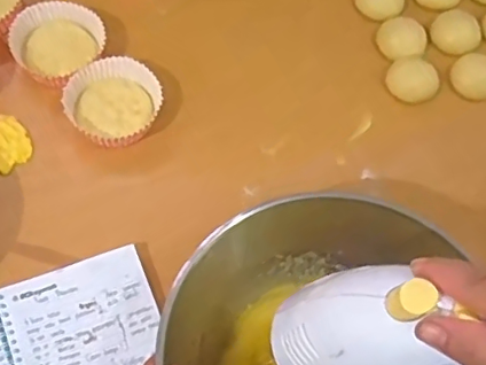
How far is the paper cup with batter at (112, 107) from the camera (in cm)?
64.9
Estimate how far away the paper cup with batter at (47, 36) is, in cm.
67.4
